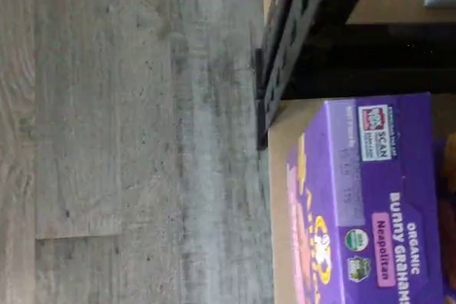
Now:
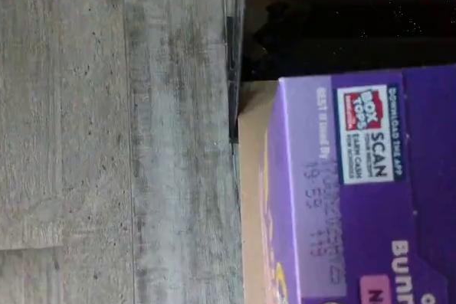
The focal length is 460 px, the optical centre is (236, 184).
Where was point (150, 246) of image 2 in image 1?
[192, 234]
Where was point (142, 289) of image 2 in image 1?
[186, 269]
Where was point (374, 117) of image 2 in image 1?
[379, 123]
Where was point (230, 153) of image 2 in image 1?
[257, 159]
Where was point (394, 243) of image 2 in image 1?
[391, 194]
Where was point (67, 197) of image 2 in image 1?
[125, 194]
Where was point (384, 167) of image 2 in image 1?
[385, 151]
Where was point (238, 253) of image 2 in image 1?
[264, 239]
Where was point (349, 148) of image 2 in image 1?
[365, 140]
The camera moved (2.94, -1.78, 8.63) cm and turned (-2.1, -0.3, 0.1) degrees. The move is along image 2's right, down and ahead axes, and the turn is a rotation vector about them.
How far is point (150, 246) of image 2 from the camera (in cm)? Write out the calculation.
Match in image 1: (192, 234)
Lens distortion: small
With the camera's turn undone = (192, 234) rotated by (2.1, 0.3, -0.1) degrees = (195, 217)
Shift in x = 195 - 150 = 45 px
Pixels from centre = 195 - 236 = -41 px
Depth = (focal length · move right - pixels from centre · move ahead) / shift = (460 · 2.94 - (-41) · 8.63) / 45 = (1352.4 - (-353.83)) / 45 = 1706.23 / 45 = 37.9 cm
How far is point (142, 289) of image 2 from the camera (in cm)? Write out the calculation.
Match in image 1: (186, 269)
Lens distortion: small
With the camera's turn undone = (186, 269) rotated by (2.1, 0.3, -0.1) degrees = (189, 252)
Shift in x = 189 - 142 = 47 px
Pixels from centre = 189 - 236 = -47 px
Depth = (focal length · move right - pixels from centre · move ahead) / shift = (460 · 2.94 - (-47) · 8.63) / 47 = (1352.4 - (-405.61)) / 47 = 1758.01 / 47 = 37.4 cm
